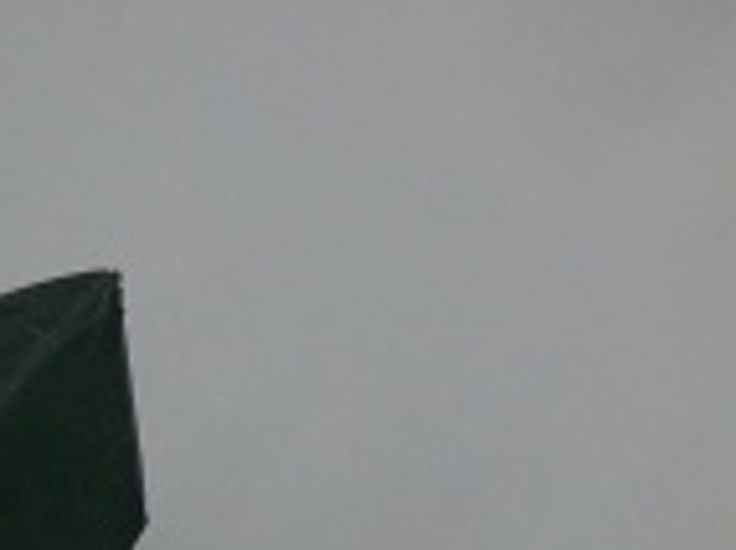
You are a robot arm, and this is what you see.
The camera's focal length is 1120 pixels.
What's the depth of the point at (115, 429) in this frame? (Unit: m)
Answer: 0.096 metres
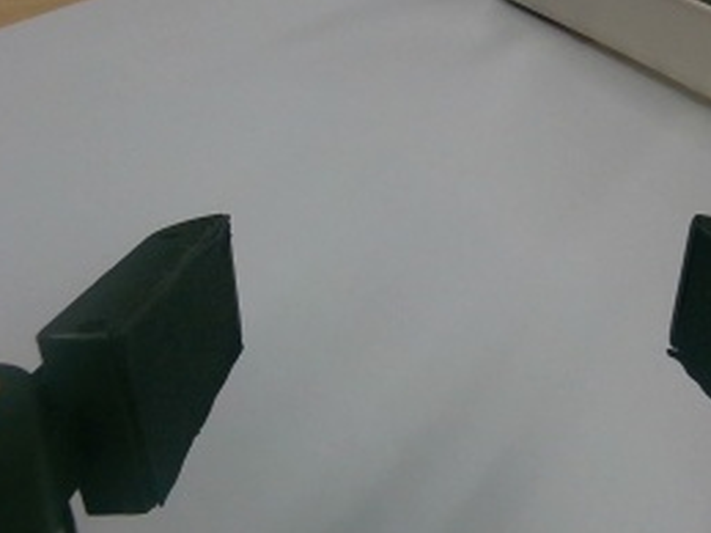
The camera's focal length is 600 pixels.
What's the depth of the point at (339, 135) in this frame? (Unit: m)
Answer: 0.291 metres
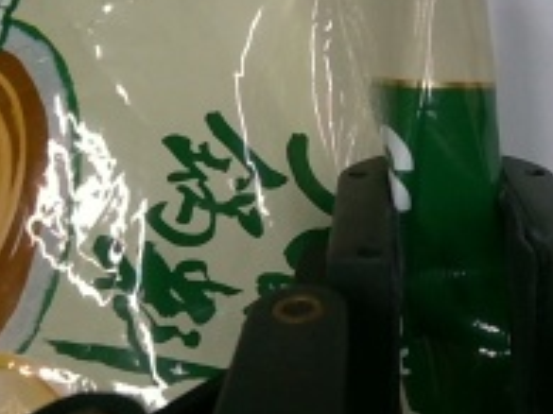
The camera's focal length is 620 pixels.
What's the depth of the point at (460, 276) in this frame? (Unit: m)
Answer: 0.081 metres
